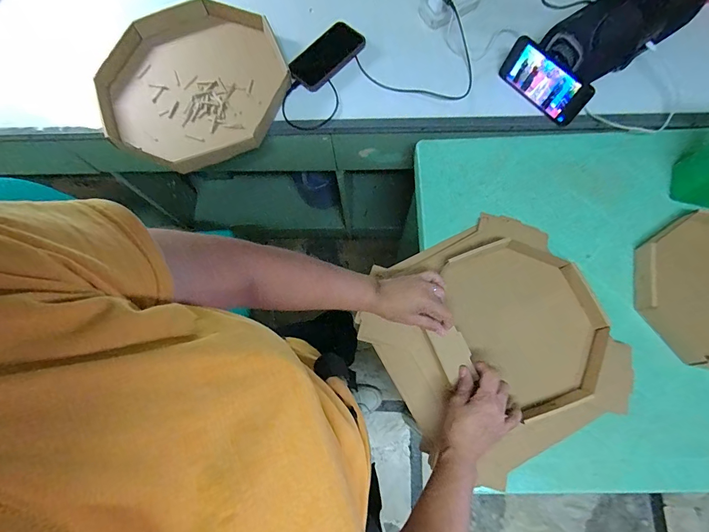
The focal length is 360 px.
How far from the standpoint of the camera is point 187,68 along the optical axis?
742mm

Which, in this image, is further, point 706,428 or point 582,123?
point 582,123

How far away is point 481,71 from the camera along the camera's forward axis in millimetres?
714

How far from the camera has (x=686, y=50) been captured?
683 millimetres

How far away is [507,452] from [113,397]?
0.555 m

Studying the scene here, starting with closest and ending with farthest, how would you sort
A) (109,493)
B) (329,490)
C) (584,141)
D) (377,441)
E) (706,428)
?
(109,493) → (329,490) → (706,428) → (584,141) → (377,441)

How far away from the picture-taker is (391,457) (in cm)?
118.1

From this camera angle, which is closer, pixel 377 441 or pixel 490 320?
pixel 490 320

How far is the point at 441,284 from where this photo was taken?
555 millimetres

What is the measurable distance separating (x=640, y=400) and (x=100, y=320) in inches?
28.03

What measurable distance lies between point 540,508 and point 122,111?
5.047ft

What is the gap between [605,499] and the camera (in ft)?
3.729

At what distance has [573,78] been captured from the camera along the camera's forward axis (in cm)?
62.4

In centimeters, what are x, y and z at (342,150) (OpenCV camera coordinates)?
(-2.7, -25.0, 78.7)

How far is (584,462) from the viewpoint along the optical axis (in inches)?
21.41

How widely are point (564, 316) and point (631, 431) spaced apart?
191 mm

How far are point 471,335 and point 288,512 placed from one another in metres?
0.458

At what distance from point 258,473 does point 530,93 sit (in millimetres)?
754

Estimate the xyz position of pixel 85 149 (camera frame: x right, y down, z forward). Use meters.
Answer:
(-0.578, -0.251, 0.785)

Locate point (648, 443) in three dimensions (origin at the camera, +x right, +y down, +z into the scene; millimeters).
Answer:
(438, 265, 544)

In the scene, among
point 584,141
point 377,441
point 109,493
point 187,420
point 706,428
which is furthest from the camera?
point 377,441

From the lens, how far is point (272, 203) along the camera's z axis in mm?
1352
